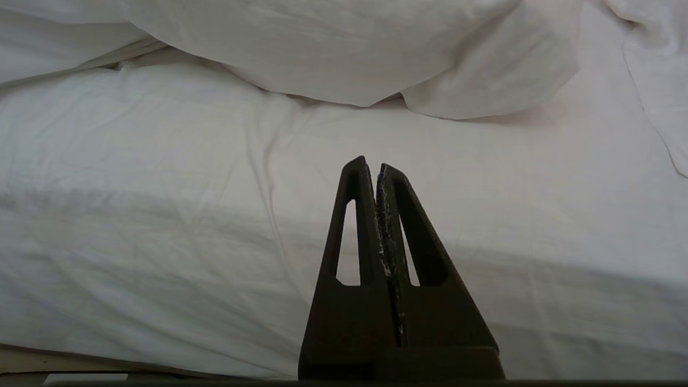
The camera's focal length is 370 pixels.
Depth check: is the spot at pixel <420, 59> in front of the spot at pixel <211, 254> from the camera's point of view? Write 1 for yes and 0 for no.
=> 1
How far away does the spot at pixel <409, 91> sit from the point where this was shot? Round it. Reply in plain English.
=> The camera is 0.28 m from the spot at pixel <409, 91>.
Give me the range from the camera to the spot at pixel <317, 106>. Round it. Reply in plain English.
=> Close to 0.32 m.
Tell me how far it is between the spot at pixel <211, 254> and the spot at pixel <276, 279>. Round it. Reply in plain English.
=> Around 0.05 m, point to point.
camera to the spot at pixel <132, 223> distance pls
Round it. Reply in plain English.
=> I'd estimate 0.28 m.
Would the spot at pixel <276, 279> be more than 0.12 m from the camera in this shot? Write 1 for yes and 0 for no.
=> 1
